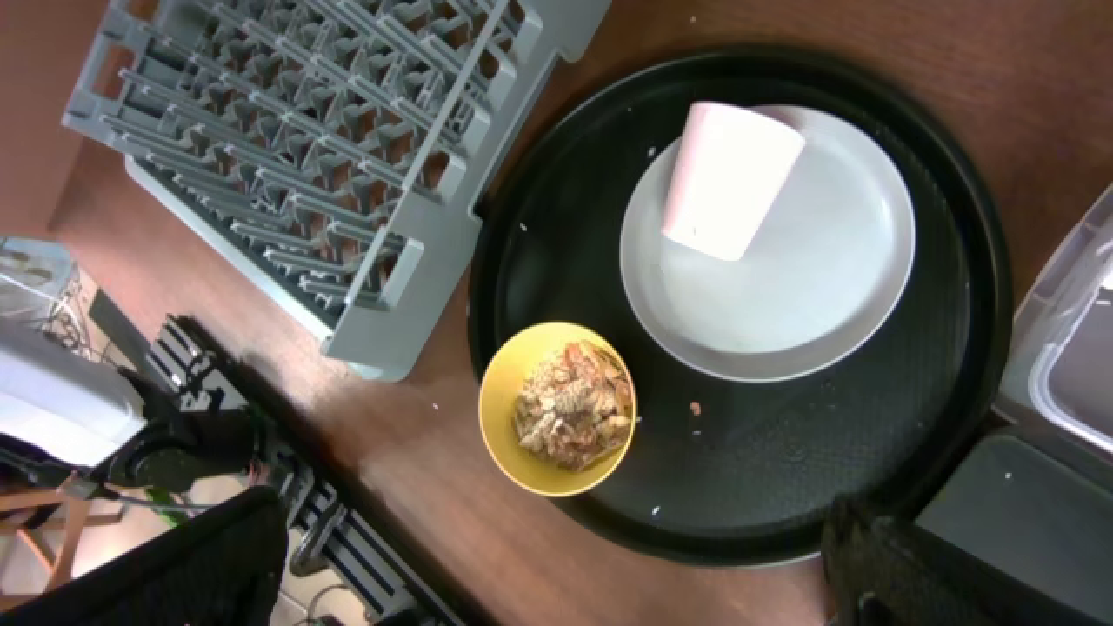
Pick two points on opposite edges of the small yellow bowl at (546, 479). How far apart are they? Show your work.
Physical size ≈ 12.5 cm
Edge pixels: (557, 322), (557, 496)
Apparent size = 496 - 322 = 174 px
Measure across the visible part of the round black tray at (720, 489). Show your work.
Physical size ≈ 33.7 cm
Edge pixels: (614, 85), (859, 494)
Apparent size = √((859 - 614)² + (494 - 85)²) = 477 px
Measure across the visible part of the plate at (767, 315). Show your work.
Physical size ≈ 18.9 cm
Edge pixels: (630, 303), (906, 189)
Apparent size = √((906 - 630)² + (303 - 189)²) = 299 px
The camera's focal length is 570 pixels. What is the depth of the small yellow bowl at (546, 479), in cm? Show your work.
Depth = focal length · physical size / apparent size = 570 · 12.5 / 174 = 40.9 cm
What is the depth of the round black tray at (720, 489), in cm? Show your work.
Depth = focal length · physical size / apparent size = 570 · 33.7 / 477 = 40.3 cm
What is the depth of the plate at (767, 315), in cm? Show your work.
Depth = focal length · physical size / apparent size = 570 · 18.9 / 299 = 36.0 cm
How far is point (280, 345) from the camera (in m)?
0.582
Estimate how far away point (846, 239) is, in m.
0.369
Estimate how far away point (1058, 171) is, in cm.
33.3
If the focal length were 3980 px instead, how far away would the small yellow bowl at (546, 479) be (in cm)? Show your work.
Depth = focal length · physical size / apparent size = 3980 · 12.5 / 174 = 285.9 cm
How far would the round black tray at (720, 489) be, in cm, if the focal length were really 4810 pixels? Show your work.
Depth = focal length · physical size / apparent size = 4810 · 33.7 / 477 = 339.8 cm
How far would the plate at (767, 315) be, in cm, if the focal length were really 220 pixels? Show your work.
Depth = focal length · physical size / apparent size = 220 · 18.9 / 299 = 13.9 cm
